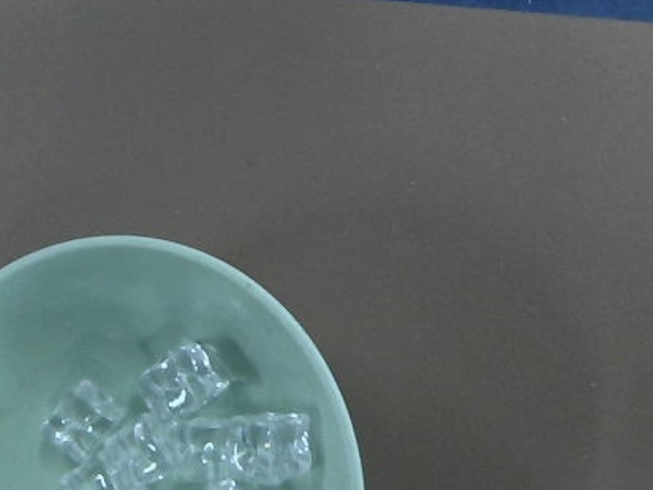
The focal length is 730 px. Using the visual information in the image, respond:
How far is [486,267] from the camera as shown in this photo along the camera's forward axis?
0.232 metres

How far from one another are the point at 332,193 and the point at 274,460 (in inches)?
3.44

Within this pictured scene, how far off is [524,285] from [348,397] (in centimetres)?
6.6

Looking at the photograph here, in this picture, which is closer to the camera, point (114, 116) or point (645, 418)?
point (645, 418)

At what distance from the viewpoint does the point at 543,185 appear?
0.760ft

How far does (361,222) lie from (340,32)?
0.221ft

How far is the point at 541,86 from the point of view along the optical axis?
0.776ft

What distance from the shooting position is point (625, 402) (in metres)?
0.218

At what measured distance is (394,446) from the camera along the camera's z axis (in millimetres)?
229

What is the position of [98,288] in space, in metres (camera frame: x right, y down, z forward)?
(-0.067, 0.013, 0.216)

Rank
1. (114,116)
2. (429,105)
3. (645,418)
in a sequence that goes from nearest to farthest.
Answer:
(645,418) < (429,105) < (114,116)

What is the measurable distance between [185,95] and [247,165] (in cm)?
3.5

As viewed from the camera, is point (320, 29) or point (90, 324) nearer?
point (90, 324)

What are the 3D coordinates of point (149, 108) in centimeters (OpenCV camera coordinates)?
(-6.3, -4.9, 26.2)

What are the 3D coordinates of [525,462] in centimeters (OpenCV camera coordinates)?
(6.0, 6.6, 22.1)

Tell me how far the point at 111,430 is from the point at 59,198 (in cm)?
8.6

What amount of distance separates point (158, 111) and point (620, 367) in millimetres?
176

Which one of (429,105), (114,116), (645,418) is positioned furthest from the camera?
(114,116)

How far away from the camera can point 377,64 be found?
24.8 cm

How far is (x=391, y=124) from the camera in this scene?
9.61 inches

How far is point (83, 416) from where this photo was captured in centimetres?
23.5

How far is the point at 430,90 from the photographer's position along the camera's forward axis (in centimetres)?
24.3

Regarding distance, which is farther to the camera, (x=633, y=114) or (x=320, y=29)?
(x=320, y=29)
